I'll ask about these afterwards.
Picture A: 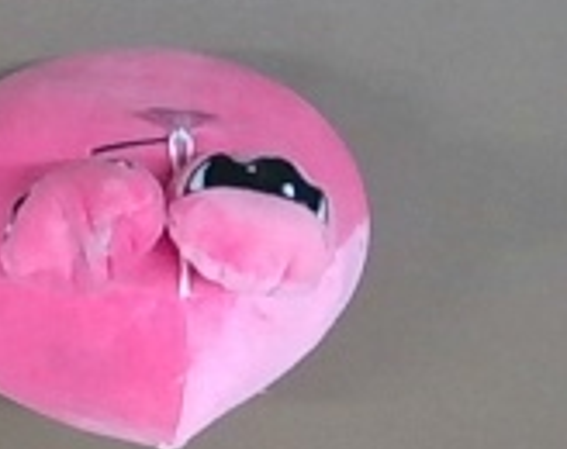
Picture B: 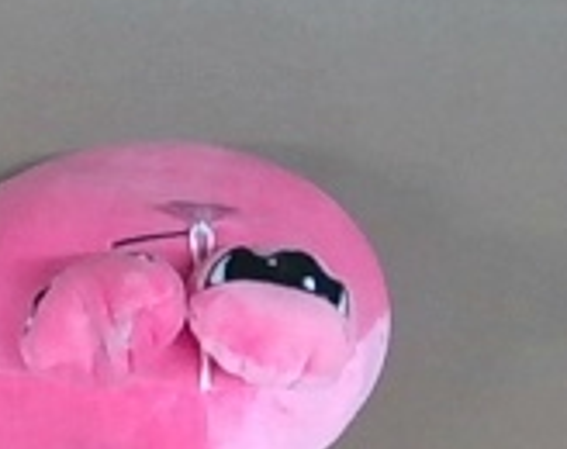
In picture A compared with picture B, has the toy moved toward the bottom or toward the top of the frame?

Toward the top.

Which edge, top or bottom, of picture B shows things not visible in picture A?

Top.

